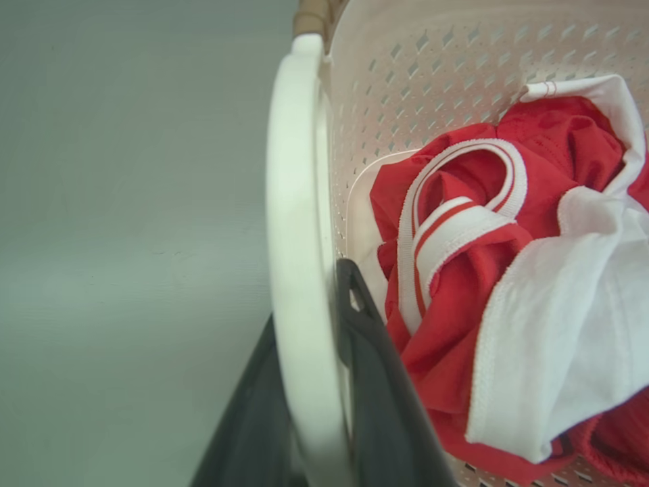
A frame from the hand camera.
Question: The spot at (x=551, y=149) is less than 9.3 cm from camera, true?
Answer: no

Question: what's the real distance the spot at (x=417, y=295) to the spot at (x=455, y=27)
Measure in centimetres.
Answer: 14 cm

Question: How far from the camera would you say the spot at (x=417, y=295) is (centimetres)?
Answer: 14 cm

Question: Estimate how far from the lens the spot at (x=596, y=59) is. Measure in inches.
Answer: 7 in

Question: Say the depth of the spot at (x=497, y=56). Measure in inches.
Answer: 7 in

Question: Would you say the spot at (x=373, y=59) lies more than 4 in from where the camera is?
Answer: yes

